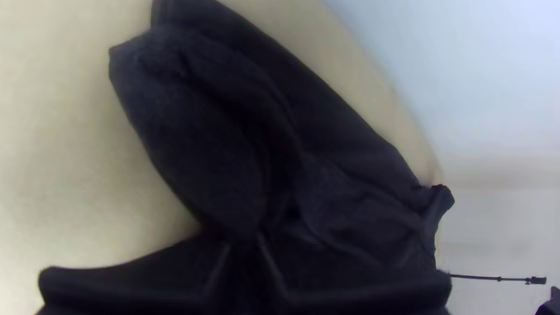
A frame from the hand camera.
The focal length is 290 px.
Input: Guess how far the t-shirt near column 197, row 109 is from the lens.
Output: Approx. 11.0 centimetres
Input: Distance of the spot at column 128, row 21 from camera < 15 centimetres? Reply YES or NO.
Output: YES
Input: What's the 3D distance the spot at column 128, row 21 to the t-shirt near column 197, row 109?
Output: Approx. 5.6 centimetres
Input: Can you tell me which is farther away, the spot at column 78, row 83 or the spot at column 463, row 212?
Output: The spot at column 463, row 212
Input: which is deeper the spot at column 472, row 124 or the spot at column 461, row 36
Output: The spot at column 472, row 124
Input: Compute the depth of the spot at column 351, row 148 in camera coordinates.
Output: Approx. 23.6 centimetres
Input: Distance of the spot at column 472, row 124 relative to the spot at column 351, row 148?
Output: Approx. 70.4 centimetres
